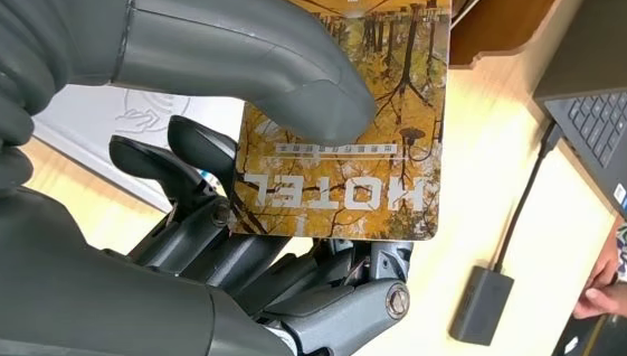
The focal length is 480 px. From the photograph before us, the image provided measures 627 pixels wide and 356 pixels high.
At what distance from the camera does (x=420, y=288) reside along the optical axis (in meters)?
0.387

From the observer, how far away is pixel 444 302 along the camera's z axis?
0.404 metres

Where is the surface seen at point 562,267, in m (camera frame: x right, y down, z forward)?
(0.268, 0.095, 0.488)

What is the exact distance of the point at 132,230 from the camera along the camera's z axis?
0.269 metres

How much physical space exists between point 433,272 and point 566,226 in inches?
7.32

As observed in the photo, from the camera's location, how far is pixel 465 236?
0.401 meters

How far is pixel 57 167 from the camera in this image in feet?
0.807

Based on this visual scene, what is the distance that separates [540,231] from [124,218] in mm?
375

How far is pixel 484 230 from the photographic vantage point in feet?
1.347

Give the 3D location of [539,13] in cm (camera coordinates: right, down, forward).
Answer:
(9.6, -6.9, 19.6)

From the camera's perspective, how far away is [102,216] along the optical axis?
0.261m

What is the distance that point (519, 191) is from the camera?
1.387ft

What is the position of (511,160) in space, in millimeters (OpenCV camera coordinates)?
(174, -15, 408)

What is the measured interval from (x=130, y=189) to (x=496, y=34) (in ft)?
0.641

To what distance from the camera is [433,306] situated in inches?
15.68
